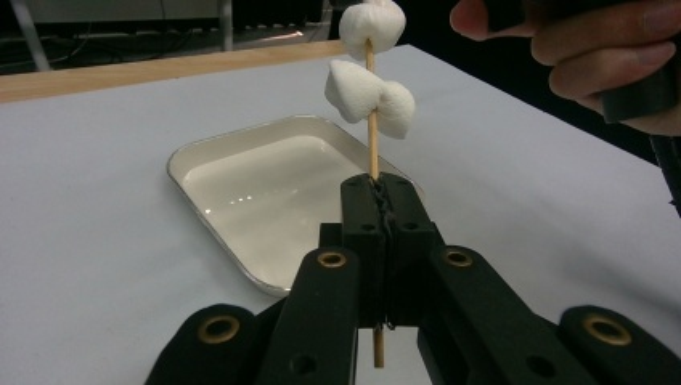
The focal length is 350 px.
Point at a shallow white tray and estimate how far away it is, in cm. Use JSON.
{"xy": [259, 175], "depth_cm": 27.4}
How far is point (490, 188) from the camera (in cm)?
32.2
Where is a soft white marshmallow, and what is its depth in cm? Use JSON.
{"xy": [358, 92], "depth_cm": 12.9}
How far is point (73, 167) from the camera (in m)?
0.247
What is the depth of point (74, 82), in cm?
36.4
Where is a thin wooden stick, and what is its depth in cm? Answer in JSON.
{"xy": [367, 44], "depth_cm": 16.6}
